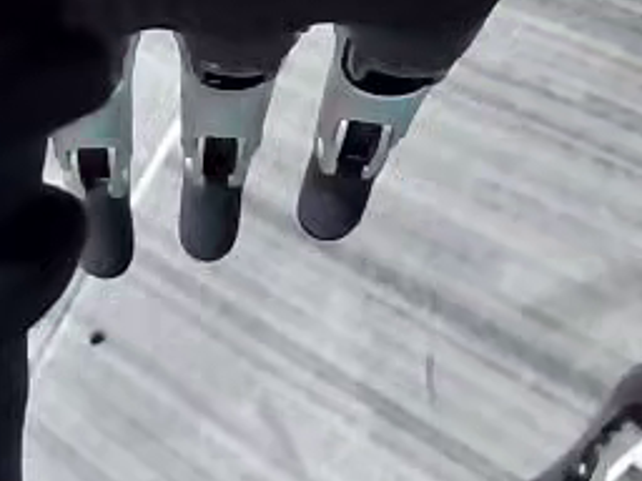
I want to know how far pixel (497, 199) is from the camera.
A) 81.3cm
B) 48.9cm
B)
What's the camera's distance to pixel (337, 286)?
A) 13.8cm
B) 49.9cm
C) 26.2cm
B)
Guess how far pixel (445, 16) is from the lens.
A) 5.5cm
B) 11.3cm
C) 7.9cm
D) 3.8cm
B)
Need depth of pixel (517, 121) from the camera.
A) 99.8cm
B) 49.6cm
B)
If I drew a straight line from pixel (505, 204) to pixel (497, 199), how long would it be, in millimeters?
5mm
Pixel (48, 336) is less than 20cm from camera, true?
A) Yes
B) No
B)
